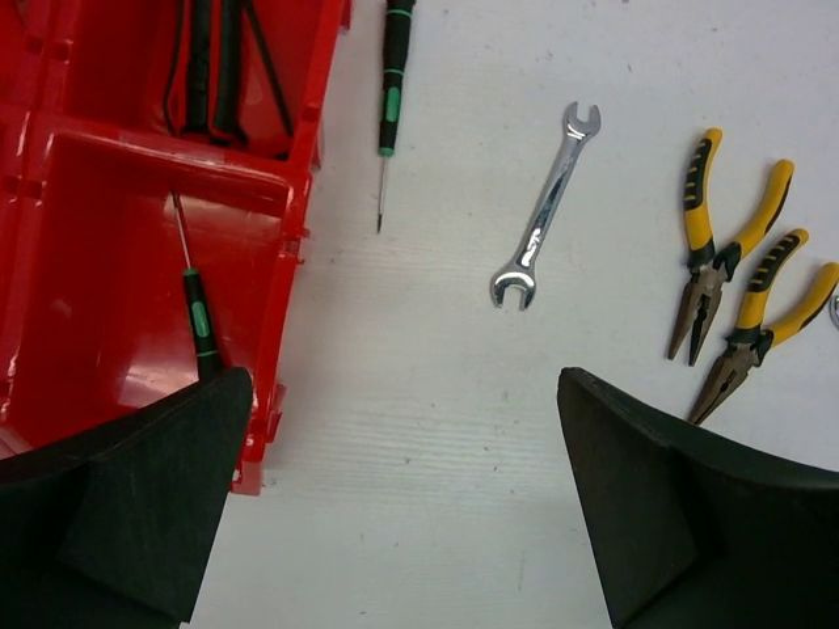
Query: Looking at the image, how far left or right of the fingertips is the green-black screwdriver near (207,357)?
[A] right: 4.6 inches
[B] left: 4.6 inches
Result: [B] left: 4.6 inches
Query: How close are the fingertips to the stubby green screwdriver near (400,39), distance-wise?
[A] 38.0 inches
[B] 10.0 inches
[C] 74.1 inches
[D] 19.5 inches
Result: [B] 10.0 inches
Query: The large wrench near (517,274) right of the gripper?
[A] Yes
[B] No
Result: [A] Yes
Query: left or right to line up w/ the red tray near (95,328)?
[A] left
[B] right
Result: [A] left
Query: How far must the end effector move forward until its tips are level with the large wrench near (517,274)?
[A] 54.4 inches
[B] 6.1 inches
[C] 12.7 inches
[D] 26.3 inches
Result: [B] 6.1 inches
